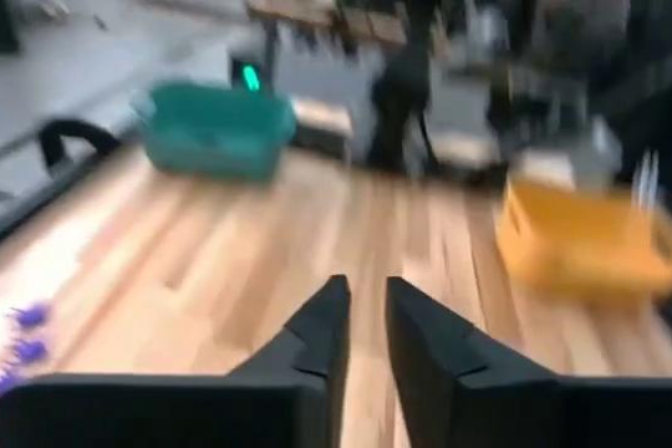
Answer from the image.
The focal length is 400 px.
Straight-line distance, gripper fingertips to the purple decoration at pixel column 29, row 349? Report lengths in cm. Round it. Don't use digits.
Thirty-four centimetres
